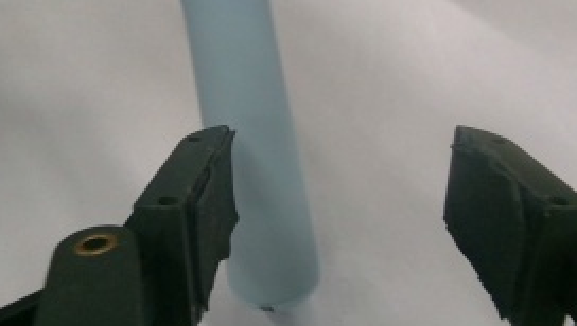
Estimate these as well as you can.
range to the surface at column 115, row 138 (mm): 212
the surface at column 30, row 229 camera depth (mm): 189
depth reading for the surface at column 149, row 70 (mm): 235
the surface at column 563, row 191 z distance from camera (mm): 75
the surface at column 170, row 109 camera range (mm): 220
